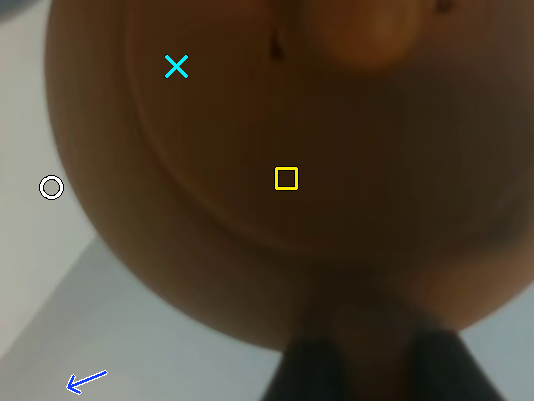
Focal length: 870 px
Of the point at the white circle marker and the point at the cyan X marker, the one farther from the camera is the point at the white circle marker.
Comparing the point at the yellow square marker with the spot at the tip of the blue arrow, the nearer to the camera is the point at the yellow square marker.
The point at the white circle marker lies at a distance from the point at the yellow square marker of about 11.5 inches.
